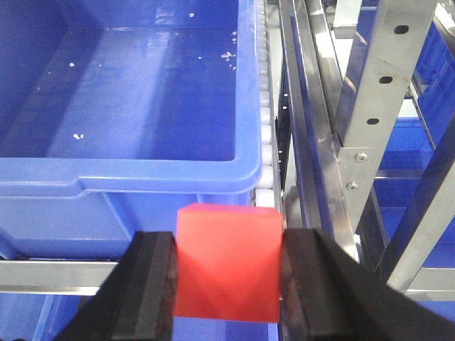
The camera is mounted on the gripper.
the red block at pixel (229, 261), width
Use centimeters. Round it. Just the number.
3
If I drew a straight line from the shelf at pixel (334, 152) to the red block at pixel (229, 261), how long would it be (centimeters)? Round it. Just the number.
34
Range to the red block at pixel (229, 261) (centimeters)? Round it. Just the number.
11
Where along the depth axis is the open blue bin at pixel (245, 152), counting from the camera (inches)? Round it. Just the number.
10
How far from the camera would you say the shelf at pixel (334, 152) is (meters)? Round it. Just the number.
0.42
